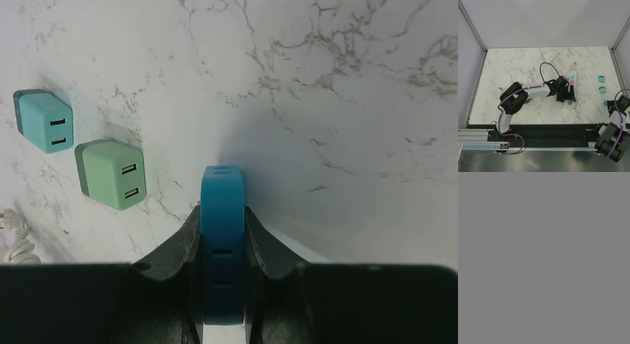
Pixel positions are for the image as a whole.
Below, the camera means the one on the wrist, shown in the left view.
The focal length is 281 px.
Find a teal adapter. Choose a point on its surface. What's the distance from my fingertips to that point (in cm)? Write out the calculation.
Where the fingertips would meet: at (223, 211), depth ≈ 14.9 cm
Teal adapter: at (43, 120), depth ≈ 21.9 cm
Forward = object depth − fingertip depth = 21.9 − 14.9 = 7.0 cm
Right of the fingertips ≈ -14.4 cm
Down from the fingertips ≈ -6.2 cm
Distance = √(forward² + right² + down²) = √(7.0² + (-14.4)² + (-6.2)²) = 17.2 cm
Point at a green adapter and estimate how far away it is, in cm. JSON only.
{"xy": [111, 174], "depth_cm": 18.0}
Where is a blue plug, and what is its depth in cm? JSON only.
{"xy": [223, 208], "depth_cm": 10.9}
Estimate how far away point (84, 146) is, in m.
0.19
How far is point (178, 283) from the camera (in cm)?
7.0
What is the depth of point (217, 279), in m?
0.11
